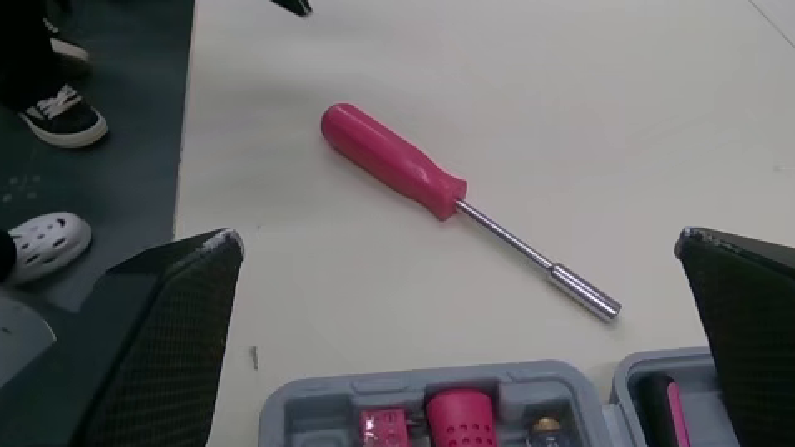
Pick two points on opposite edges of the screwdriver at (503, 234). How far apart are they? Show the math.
True span ~ 17.1 cm
Edges: (325, 115), (619, 311)
Span in the image = sqrt((619 - 325)**2 + (311 - 115)**2) = 353 px
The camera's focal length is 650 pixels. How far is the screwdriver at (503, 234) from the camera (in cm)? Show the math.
Distance from the camera = focal length * true span / span in the image = 650 * 17.1 / 353 = 31.5 cm
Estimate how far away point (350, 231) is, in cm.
30.7
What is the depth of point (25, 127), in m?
1.295
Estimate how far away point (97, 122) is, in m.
1.251
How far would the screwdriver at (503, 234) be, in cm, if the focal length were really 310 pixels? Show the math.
Distance from the camera = focal length * true span / span in the image = 310 * 17.1 / 353 = 15.0 cm
